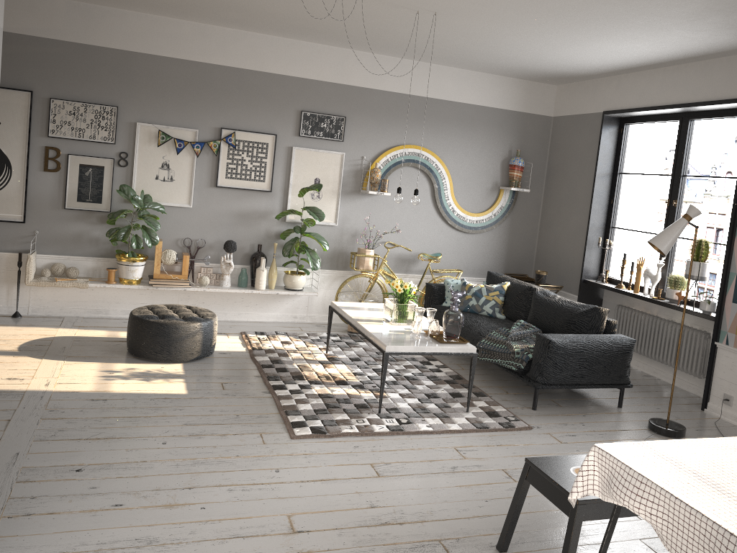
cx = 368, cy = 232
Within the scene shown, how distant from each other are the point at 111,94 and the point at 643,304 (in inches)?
224

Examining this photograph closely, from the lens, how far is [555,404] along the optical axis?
5.14 metres

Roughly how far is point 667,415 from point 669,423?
0.08 metres

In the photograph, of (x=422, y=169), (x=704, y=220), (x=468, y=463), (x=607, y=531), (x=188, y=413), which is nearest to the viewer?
(x=607, y=531)

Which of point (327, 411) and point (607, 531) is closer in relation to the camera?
point (607, 531)

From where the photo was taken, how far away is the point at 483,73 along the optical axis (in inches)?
291

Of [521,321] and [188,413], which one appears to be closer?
[188,413]

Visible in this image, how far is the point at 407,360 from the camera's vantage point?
19.2ft

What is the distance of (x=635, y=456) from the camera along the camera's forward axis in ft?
7.28

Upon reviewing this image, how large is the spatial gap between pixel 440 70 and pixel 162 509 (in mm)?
5548

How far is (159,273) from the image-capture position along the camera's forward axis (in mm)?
6227

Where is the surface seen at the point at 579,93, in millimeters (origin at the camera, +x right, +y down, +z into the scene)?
(2422, -1593, 7301)

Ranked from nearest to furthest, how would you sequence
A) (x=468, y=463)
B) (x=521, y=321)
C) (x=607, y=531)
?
1. (x=607, y=531)
2. (x=468, y=463)
3. (x=521, y=321)

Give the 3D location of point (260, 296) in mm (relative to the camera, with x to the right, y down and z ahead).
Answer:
(-1156, 680, 6843)

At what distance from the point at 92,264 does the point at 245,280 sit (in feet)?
4.87

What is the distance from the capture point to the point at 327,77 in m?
6.81

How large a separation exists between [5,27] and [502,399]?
5.47 metres

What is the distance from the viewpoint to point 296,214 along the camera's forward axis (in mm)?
6669

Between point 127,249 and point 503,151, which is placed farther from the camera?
point 503,151

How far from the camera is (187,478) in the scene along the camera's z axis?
3.32 m

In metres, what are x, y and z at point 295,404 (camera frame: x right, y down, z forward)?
(-0.51, 1.20, 4.47)

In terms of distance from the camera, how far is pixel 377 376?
5.31 m

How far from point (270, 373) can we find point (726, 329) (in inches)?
148
